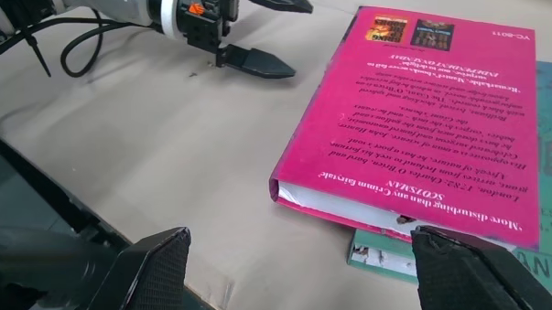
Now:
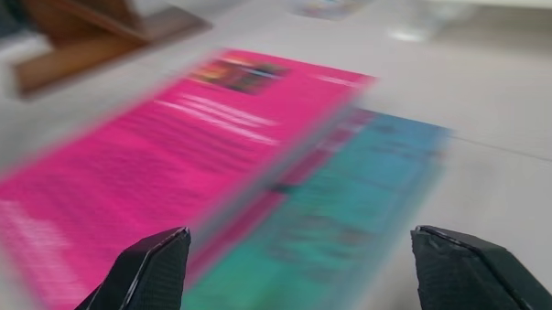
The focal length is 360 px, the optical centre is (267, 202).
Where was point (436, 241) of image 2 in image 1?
on the gripper
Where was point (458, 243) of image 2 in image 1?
on the gripper
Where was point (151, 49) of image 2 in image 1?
out of view
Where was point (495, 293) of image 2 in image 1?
on the gripper
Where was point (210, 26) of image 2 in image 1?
out of view
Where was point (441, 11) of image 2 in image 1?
out of view
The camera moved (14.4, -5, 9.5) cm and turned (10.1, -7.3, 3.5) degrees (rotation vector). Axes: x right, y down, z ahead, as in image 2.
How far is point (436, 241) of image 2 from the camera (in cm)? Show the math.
Same point in image 1: it moves with the camera, so can't triangulate
Depth ~ 8.6 cm
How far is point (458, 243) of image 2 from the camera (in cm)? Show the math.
Same point in image 1: it moves with the camera, so can't triangulate
Depth ~ 7.8 cm
